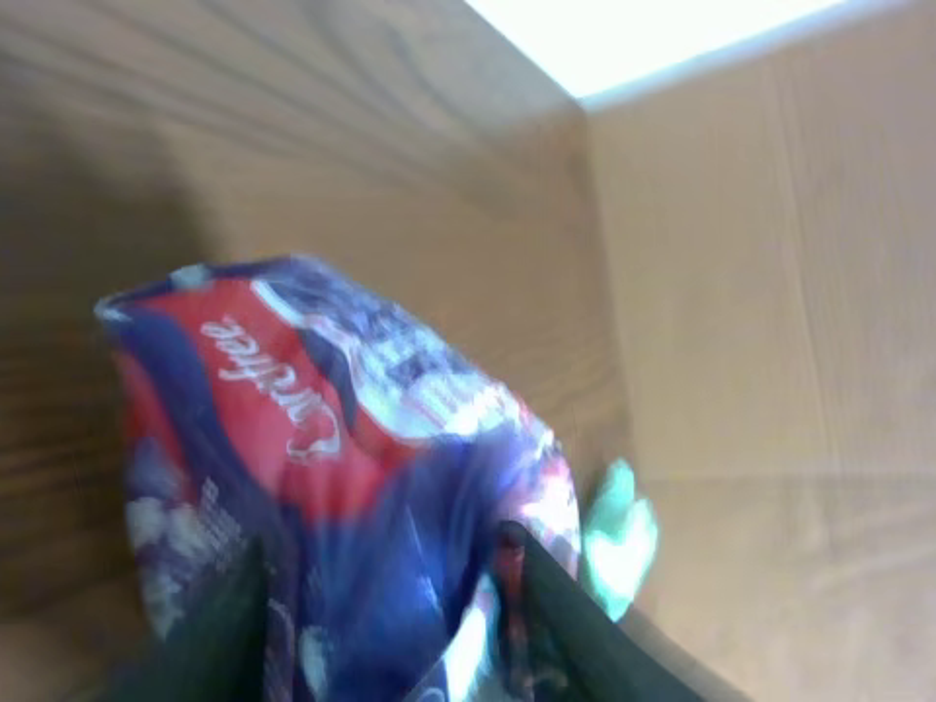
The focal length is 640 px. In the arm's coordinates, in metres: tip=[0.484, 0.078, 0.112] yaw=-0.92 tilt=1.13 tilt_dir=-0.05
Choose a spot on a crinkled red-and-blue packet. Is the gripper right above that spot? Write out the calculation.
Crinkled red-and-blue packet: at (326, 429)
Where the gripper would land: (377, 580)
Error right in the picture ≈ -0.008 m
Error up in the picture ≈ 0.022 m
Picture right, in the arm's axes = (cos(yaw), sin(yaw)) = (cos(-0.92), sin(-0.92)) = (0.606, -0.796)
Picture up, in the arm's axes = (-sin(yaw), cos(yaw)) = (0.796, 0.606)
Move = error right × picture right + error up × picture up = -0.008 × (0.606, -0.796) + 0.022 × (0.796, 0.606) = (0.013, 0.020) m
New position = tip + move = (0.484, 0.078) + (0.013, 0.020) = (0.497, 0.098) m
Length of the move = √(0.013² + 0.020²) = 0.024 m
Lined up (within 0.02 m)? 0.024 ≥ 0.02, so no
